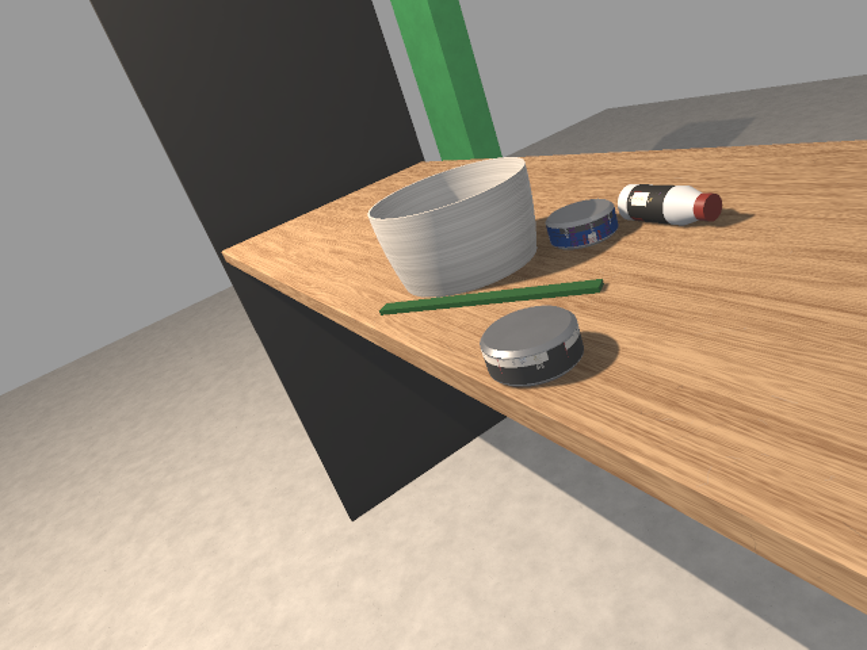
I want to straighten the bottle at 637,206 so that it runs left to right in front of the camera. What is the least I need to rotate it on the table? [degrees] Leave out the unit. 61
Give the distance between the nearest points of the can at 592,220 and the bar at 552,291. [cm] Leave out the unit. 10.4
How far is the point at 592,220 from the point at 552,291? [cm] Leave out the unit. 13.5
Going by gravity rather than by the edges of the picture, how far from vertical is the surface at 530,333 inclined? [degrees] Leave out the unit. 90
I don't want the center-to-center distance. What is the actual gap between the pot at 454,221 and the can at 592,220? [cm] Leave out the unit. 1.2
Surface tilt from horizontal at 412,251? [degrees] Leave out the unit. 85
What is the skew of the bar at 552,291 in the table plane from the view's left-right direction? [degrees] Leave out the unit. 26
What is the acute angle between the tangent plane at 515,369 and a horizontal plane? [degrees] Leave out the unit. 90
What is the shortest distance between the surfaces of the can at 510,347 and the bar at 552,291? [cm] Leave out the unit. 8.2
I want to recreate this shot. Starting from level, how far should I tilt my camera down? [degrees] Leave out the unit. 23
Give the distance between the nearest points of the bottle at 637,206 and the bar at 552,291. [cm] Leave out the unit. 13.2
